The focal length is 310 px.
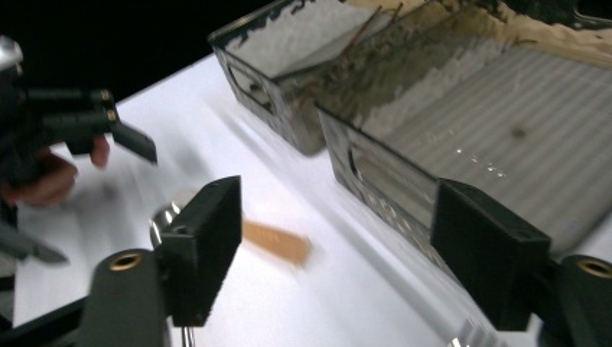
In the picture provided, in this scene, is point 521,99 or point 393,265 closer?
point 393,265

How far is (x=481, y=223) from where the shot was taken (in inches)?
2.96

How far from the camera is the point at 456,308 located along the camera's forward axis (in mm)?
173

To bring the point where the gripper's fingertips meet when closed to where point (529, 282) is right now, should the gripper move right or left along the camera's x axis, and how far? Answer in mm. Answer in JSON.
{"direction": "right", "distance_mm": 39}

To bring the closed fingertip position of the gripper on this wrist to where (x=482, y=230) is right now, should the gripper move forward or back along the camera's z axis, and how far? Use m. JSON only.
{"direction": "back", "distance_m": 0.038}

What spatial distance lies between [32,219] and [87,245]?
0.099 m

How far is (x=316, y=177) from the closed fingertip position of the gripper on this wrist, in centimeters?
15.1

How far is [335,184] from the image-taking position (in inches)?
10.00

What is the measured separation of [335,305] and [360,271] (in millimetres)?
27

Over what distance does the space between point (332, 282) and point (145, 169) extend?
23.8 centimetres

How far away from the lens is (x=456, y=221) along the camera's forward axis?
8.5 cm

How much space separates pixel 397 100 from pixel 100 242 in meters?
0.286

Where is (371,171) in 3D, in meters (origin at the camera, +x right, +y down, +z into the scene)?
(0.041, -0.001, 0.197)

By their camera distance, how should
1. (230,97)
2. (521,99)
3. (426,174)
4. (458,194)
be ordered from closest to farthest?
(458,194)
(426,174)
(521,99)
(230,97)

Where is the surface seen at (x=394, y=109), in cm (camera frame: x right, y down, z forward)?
(7.5, -5.4, 26.3)

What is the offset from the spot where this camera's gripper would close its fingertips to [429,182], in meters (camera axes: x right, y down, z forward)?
(0.048, -0.002, 0.031)

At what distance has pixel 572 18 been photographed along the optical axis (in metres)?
0.279

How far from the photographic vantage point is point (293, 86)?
0.759ft

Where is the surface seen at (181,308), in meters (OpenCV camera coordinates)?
(-0.027, 0.030, 0.069)

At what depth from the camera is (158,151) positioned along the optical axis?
1.138 feet

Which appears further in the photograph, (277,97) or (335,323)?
(277,97)

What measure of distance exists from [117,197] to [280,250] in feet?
0.652

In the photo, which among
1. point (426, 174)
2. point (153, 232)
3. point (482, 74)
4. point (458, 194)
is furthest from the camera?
point (482, 74)

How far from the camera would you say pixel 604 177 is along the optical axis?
20.1 centimetres

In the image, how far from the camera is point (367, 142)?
173 millimetres

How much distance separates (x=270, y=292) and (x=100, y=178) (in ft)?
0.821

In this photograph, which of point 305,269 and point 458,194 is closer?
point 458,194
